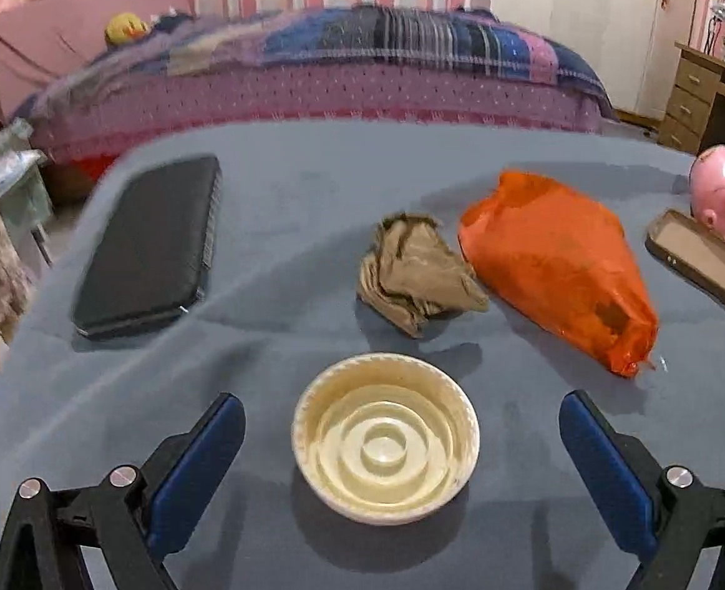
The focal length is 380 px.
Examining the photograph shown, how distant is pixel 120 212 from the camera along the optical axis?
21.9cm

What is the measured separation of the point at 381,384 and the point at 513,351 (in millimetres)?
62

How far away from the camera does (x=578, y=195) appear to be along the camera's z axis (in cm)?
16.0

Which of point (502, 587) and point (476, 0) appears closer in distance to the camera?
point (502, 587)

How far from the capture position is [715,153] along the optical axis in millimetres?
207

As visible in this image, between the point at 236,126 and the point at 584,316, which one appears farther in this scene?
the point at 236,126

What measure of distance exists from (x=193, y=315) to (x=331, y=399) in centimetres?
7.4

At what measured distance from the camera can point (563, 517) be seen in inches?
4.16

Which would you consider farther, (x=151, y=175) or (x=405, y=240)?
(x=151, y=175)

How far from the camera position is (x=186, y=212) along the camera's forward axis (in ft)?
0.70

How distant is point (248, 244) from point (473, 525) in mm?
174

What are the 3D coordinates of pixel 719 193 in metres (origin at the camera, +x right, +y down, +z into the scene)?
(0.275, -0.079, 0.195)

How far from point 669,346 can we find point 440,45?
40.29 inches

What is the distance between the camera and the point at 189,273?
7.01 inches

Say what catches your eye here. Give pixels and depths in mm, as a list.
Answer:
- orange plastic bag (563, 273): 151 mm
- crumpled brown paper (416, 273): 151 mm
- black phone (151, 248): 193 mm
- cream plastic lid (386, 436): 127 mm

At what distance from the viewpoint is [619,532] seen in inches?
2.27

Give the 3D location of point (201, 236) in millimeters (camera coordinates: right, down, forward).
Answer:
(-89, -31, 198)

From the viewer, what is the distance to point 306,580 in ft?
0.32
